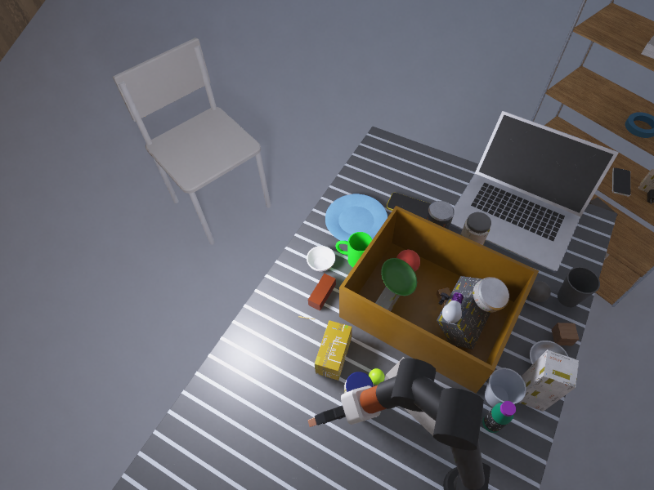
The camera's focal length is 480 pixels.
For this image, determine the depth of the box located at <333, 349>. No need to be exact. 1.2 m
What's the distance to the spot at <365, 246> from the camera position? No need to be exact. 1.4 m
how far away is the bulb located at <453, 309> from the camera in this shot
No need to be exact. 1.1 m
